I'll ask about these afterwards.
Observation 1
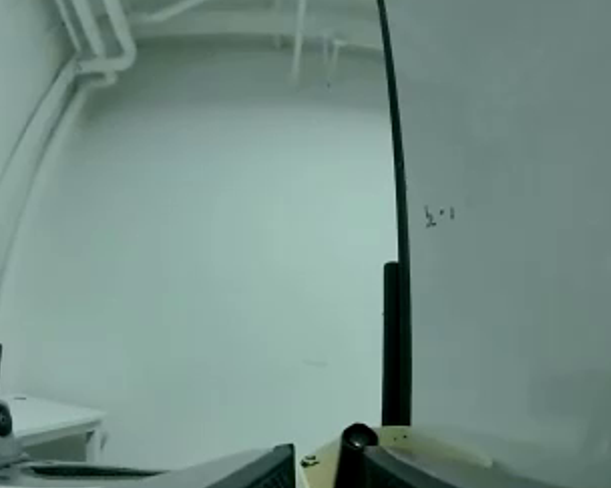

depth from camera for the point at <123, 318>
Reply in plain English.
1.40 meters.
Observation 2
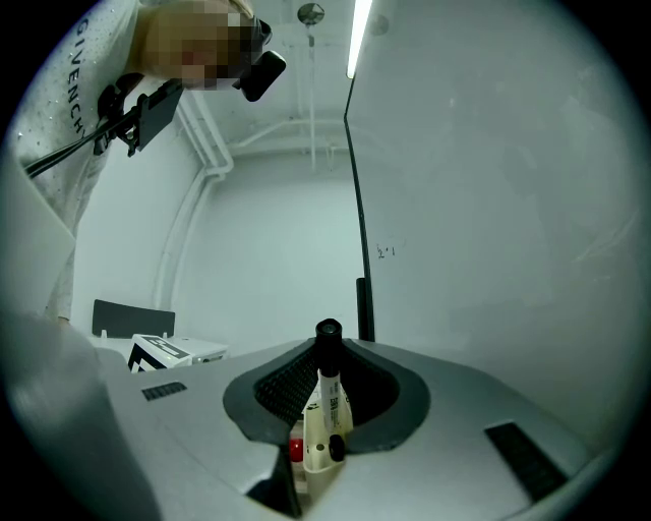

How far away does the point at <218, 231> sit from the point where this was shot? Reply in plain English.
It's 1.58 meters away.
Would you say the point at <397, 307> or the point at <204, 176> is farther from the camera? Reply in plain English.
The point at <204, 176> is the more distant one.
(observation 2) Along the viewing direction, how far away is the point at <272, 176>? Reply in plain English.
Somewhere near 1.83 meters.
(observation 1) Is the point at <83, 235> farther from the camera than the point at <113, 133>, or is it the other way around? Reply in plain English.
The point at <113, 133> is more distant.
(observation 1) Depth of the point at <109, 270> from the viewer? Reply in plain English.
Somewhere near 1.48 meters.
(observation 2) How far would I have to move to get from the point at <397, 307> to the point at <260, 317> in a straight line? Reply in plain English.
1.48 meters or so.
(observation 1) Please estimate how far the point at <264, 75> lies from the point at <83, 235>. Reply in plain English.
Straight line: 1.54 meters.
